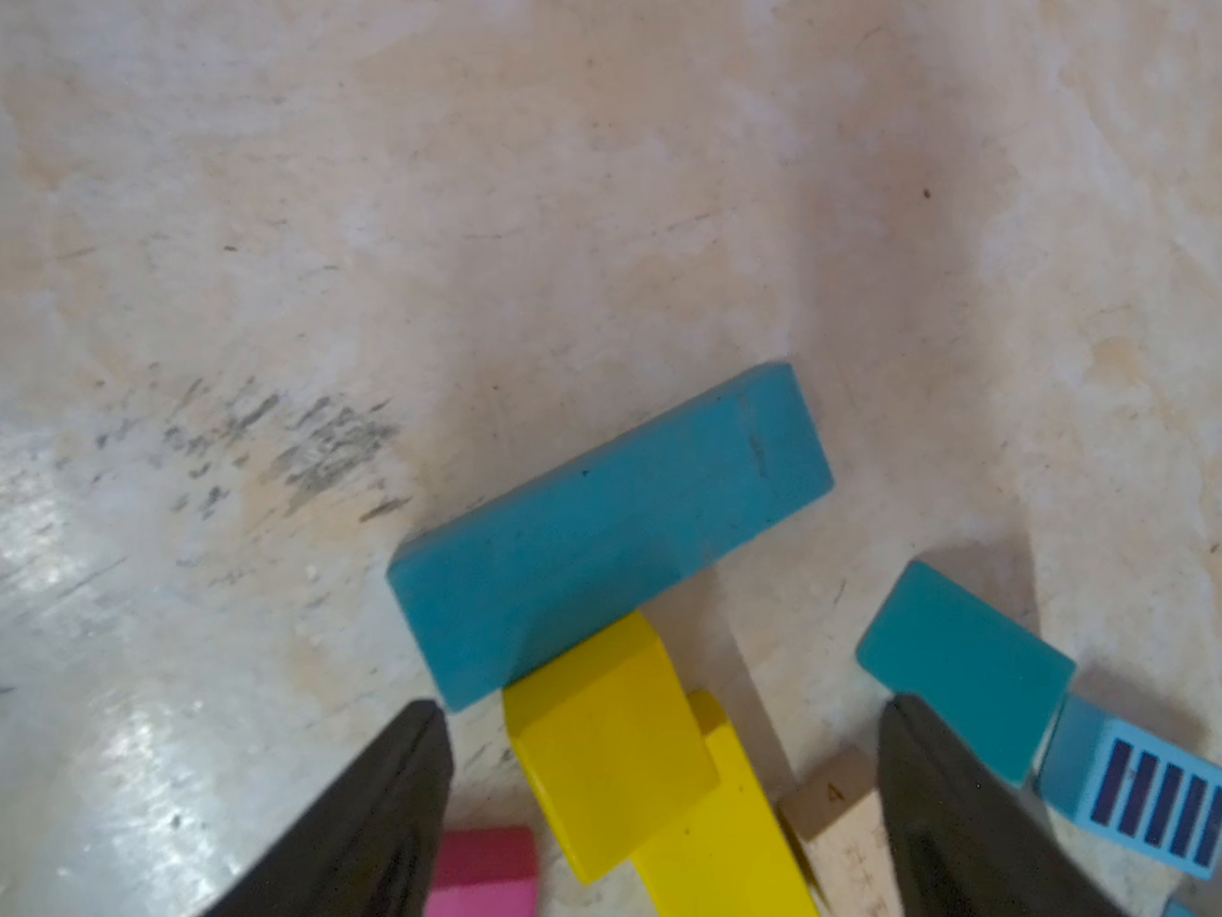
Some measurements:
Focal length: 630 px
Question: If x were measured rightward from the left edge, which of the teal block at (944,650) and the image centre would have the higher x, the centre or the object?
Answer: the object

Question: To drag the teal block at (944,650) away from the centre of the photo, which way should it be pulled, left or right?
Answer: right

